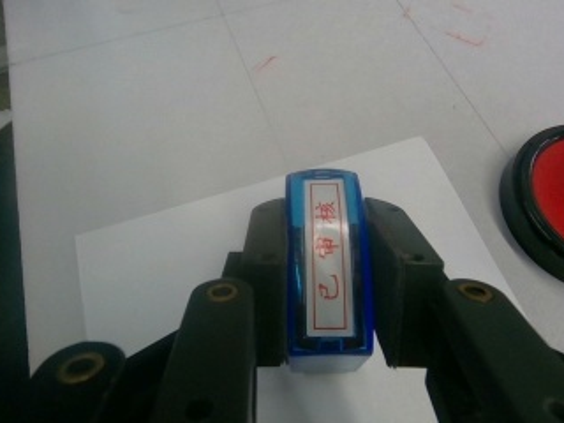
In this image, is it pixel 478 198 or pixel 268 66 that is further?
pixel 268 66

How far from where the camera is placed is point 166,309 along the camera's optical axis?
136mm

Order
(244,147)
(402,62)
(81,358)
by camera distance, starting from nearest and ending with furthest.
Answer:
(81,358) < (244,147) < (402,62)

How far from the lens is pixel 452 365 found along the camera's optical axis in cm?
6.7

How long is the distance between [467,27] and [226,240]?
0.546 feet

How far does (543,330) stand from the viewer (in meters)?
0.131

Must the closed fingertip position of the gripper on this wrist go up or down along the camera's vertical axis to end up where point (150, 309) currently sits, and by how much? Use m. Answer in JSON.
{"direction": "down", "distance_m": 0.026}

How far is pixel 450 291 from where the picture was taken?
0.071 m

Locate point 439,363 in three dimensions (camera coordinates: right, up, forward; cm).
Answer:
(3.0, -2.9, 7.2)

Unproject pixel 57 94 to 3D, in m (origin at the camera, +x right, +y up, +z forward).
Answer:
(-0.104, 0.054, 0.178)

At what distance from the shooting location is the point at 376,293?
0.283 ft

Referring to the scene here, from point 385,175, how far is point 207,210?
74 mm

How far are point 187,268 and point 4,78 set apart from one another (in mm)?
1299

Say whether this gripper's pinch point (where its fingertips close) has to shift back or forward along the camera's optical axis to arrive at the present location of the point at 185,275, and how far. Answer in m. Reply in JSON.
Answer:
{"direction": "forward", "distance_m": 0.029}

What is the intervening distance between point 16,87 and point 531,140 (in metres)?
0.228

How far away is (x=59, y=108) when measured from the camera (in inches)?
6.85

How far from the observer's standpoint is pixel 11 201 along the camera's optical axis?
0.170m

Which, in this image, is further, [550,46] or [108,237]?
[550,46]

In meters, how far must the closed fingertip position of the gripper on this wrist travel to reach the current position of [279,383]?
0.051

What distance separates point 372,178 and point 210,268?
74mm

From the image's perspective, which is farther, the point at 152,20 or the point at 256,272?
the point at 152,20

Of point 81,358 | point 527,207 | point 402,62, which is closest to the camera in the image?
point 81,358

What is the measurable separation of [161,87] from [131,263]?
3.36 inches

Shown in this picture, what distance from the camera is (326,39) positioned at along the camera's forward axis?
192 millimetres

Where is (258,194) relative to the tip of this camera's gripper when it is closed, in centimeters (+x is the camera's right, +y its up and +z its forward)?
(-2.1, 1.5, 4.3)

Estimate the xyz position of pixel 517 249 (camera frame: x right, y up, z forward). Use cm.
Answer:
(9.0, -1.5, 14.4)

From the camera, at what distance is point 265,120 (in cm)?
17.1
